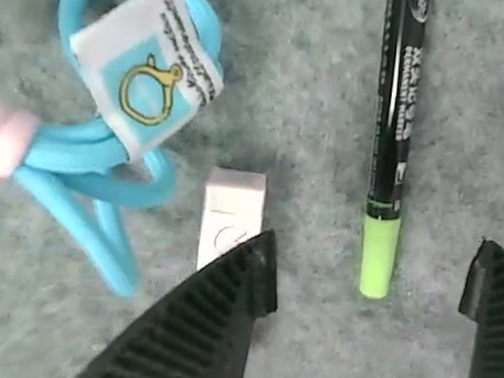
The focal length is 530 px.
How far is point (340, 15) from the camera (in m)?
0.140
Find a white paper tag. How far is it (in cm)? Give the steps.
Position in the image: (150, 73)
Edges: (113, 9), (188, 121)
Size in the image = sqrt((188 - 113)^2 + (121 - 9)^2) = 135 px
Actual size: about 2.7 cm
Distance from the camera = focal length * actual size / size in the image = 530 * 2.7 / 135 = 10.6 cm
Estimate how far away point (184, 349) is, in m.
0.092
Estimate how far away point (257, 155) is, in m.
0.150
